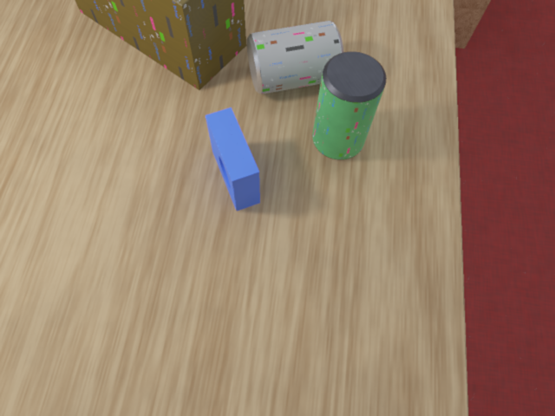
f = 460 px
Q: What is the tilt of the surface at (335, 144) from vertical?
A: 0 degrees
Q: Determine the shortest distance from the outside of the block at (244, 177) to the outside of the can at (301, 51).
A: 2.7 in
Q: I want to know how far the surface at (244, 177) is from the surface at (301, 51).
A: 7.3 in
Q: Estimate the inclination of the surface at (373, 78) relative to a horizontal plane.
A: 0 degrees
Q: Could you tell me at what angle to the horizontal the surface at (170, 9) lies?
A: 90 degrees
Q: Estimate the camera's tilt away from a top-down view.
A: 24 degrees
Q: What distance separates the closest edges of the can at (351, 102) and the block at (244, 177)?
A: 3.6 in
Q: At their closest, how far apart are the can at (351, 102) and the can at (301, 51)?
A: 1.5 in
